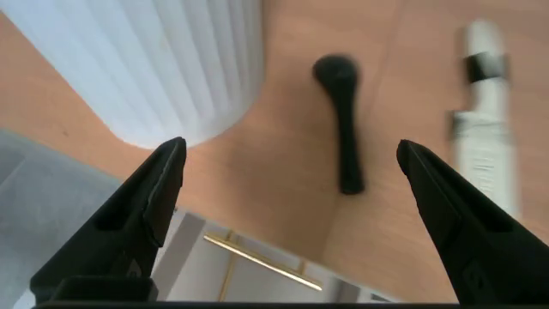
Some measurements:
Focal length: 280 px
Kindly provide the distance between the black utensil at (345,120) and the white-handled utensil at (487,129). Reply in plain English.

The distance from the black utensil at (345,120) to the white-handled utensil at (487,129) is 0.137 metres.

does the surface at (427,18) sit closer to the lens than the surface at (279,162) does
(yes/no)

no

Order the white-handled utensil at (487,129) and the surface at (27,246) by distance to the camera: which is closest? Reply in plain English.

The nearer to the camera, of the white-handled utensil at (487,129) and the surface at (27,246), is the white-handled utensil at (487,129).

Hey, which is nearer the camera, the surface at (251,275) or the black utensil at (345,120)? Reply in plain English.

Of the surface at (251,275) and the black utensil at (345,120), the one in front from the camera's view is the black utensil at (345,120).

closer to camera: the surface at (236,208) or the surface at (200,284)? Reply in plain English.

In the comparison between the surface at (236,208) and the surface at (200,284), the closer to the camera is the surface at (236,208).

